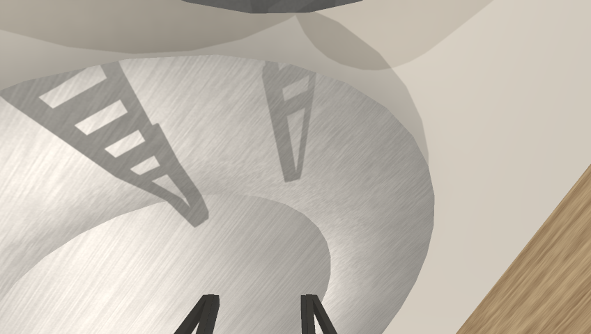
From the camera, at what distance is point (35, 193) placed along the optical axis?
110mm

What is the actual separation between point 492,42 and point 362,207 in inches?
3.50

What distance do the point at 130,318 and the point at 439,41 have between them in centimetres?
16.4

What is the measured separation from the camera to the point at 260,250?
17.4 cm

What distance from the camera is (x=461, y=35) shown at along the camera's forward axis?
16.1 centimetres

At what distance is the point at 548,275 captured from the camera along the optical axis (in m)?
0.627

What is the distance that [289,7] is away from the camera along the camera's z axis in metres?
0.100

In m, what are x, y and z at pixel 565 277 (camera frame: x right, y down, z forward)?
(0.404, 0.166, 0.607)

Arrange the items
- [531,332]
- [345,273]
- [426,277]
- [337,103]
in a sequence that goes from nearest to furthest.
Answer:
[337,103] < [345,273] < [426,277] < [531,332]

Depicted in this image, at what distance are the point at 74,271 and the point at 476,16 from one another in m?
0.175

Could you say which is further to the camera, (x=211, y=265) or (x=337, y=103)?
(x=211, y=265)

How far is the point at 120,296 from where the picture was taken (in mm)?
154

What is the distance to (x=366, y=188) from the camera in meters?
0.171

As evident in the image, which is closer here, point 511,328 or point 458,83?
point 458,83

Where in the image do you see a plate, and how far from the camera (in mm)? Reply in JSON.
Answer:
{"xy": [205, 200], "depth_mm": 146}

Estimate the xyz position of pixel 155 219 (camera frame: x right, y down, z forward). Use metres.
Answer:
(-0.048, 0.018, 0.141)

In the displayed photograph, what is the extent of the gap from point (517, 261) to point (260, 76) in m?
0.690

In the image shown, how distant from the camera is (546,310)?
62.4cm
